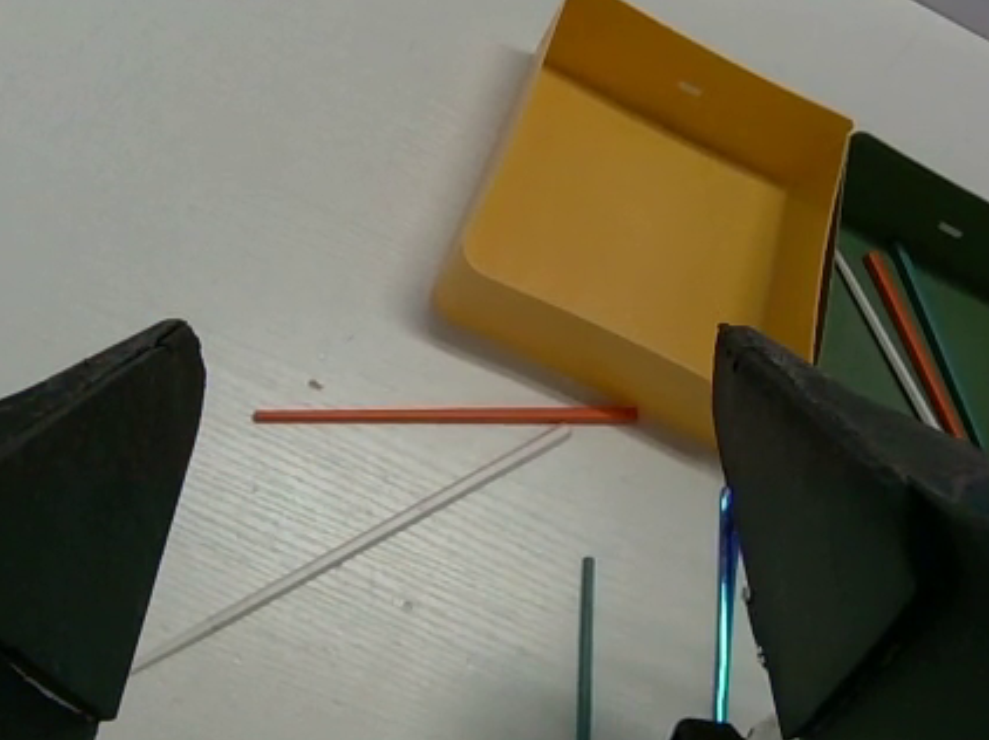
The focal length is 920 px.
### Looking at the image, does the red-orange chopstick at (446, 415) sit to the right of the end effector?
nope

### Please say distance from gripper finger tip until the white chopstick at (352, 546). [millimetres] Reply in plain English.
Straight-line range from the fingertips to the white chopstick at (352, 546): 276 mm.

### Would the hand remain short of the red-orange chopstick at (446, 415) following a 79 mm forward move along its axis?
yep

